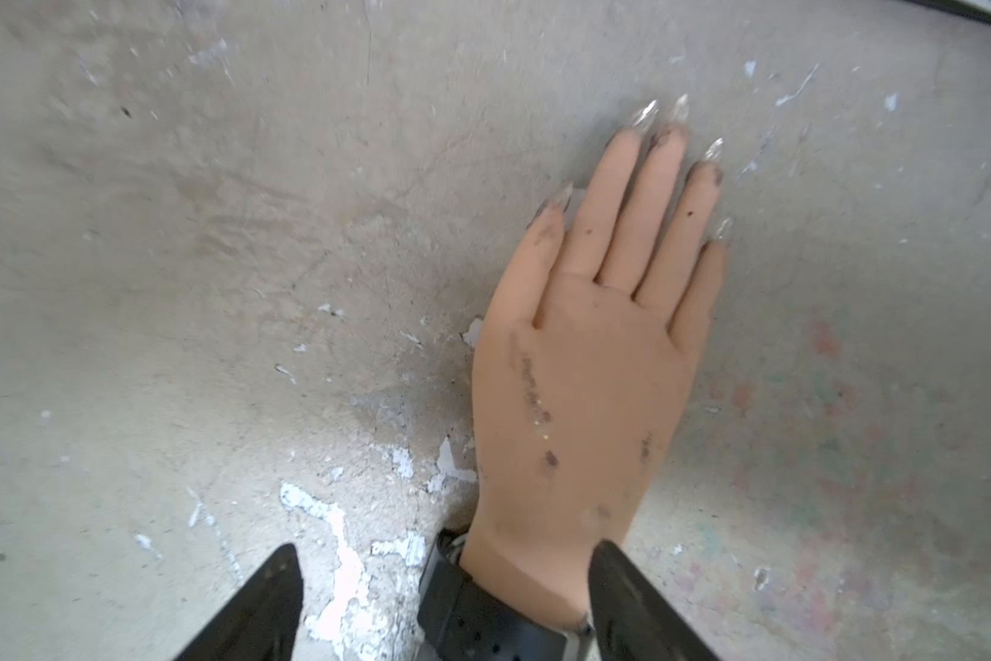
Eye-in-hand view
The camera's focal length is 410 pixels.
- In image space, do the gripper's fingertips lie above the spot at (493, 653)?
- Yes
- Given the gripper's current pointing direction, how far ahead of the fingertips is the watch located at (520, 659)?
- 0.4 in
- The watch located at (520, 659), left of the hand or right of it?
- Right
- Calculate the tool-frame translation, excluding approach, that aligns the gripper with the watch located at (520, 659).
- Right: 0.9 in; down: 2.1 in
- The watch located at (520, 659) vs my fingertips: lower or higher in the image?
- Lower
